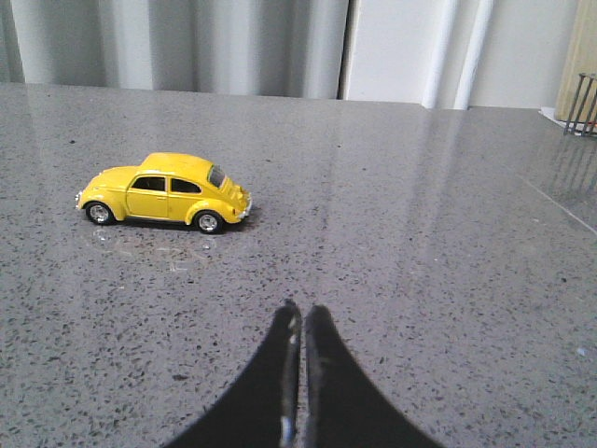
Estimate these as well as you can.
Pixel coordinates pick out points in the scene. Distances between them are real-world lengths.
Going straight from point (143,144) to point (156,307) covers 24.5 centimeters.
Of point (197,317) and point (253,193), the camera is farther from point (253,193).
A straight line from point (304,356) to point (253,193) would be 20.3 centimeters long.
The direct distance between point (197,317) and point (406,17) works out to 52.2 centimeters.
